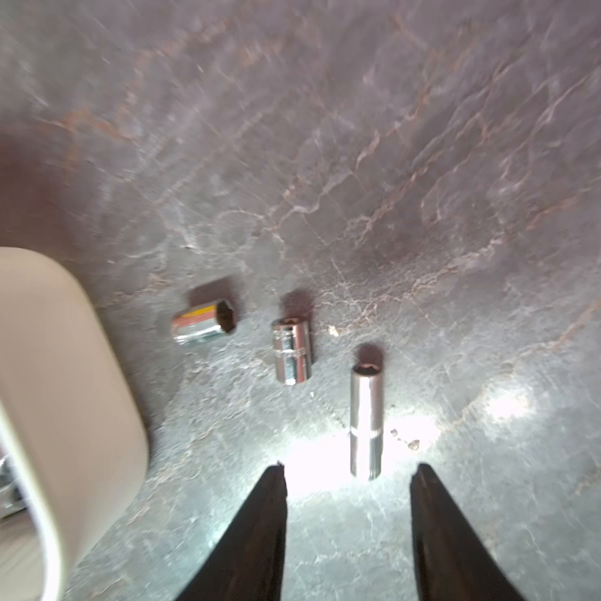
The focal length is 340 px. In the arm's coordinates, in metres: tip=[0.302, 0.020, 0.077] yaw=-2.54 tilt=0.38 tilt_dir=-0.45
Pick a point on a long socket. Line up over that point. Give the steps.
Long socket: pixel (366, 421)
Spot straight below the gripper: (370, 400)
Offset right in the picture ~ -0.001 m
Offset up in the picture ~ -0.009 m
Picture right, in the arm's axes = (cos(yaw), sin(yaw)) = (cos(-2.54), sin(-2.54)) = (-0.824, -0.566)
Picture up, in the arm's axes = (-sin(yaw), cos(yaw)) = (0.566, -0.824)
Move = offset right * picture right + offset up * picture up = -0.001 * (-0.824, -0.566) + (-0.009) * (0.566, -0.824) = (-0.004, 0.008) m
New position = tip + move = (0.302, 0.020) + (-0.004, 0.008) = (0.298, 0.028) m
Length of the move = sqrt((-0.004)**2 + 0.008**2) = 0.009 m
Lined up before moving (within 0.02 m)? 0.009 < 0.02, so yes
